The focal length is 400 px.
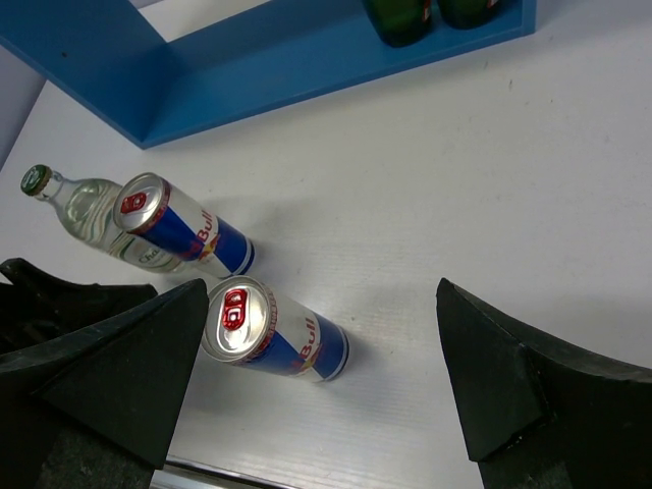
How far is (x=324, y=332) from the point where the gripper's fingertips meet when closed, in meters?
0.152

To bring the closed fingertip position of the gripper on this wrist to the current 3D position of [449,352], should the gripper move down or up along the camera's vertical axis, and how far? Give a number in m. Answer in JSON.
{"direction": "down", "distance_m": 0.018}

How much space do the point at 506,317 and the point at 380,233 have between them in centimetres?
26.5

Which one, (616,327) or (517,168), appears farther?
(517,168)

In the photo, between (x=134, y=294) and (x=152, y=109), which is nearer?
(x=134, y=294)

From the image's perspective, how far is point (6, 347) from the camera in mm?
272

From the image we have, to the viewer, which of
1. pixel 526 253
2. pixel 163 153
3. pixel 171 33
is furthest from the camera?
pixel 171 33

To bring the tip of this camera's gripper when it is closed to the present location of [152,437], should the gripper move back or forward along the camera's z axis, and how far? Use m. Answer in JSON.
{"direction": "back", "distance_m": 0.043}

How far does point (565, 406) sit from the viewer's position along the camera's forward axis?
6.6 cm

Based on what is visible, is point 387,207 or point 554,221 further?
point 387,207

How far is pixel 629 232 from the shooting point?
0.293 meters

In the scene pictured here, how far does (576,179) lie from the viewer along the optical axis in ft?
1.057

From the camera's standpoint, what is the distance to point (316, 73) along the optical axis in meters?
0.476

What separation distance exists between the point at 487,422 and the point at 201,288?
10.2 centimetres

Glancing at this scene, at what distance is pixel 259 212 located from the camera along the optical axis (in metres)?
0.436

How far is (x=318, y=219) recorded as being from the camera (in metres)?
0.403

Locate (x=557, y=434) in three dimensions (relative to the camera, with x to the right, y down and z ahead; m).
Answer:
(0.039, 0.033, 0.068)

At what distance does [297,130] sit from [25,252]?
17.61 inches

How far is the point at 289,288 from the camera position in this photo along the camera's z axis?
38.4 cm

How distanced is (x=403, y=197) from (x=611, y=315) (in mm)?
187

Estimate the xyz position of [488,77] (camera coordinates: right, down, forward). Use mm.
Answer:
(152, -163, 393)

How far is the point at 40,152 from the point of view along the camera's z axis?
2.218 feet

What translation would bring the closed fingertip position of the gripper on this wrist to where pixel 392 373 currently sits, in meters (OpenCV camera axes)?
(0.052, 0.086, 0.169)

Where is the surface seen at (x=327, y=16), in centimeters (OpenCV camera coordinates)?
(-0.9, -28.9, 50.9)

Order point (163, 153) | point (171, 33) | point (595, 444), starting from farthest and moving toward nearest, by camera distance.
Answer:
point (171, 33)
point (163, 153)
point (595, 444)

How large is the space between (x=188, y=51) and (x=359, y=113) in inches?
13.09
